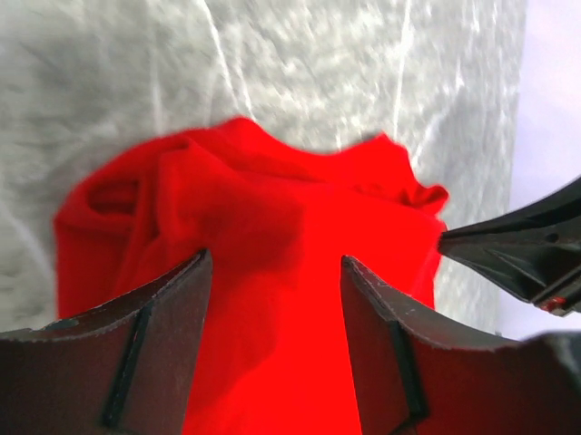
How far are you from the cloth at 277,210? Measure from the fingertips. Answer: 0.037 meters
